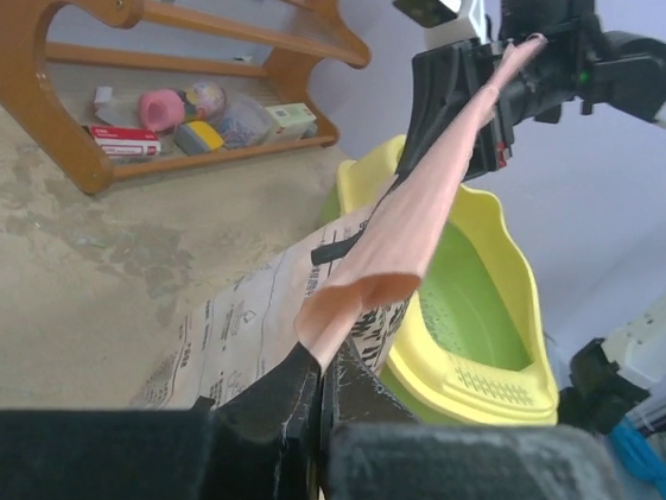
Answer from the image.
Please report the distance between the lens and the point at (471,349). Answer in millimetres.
625 mm, roughly.
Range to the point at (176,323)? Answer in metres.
It's roughly 0.379 m from the lens.
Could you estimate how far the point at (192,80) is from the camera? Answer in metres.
That's 0.661 m.
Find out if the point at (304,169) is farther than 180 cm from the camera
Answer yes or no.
No
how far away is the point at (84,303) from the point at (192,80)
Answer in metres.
Somewhere around 0.424 m.
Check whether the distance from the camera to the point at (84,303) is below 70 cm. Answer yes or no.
Yes
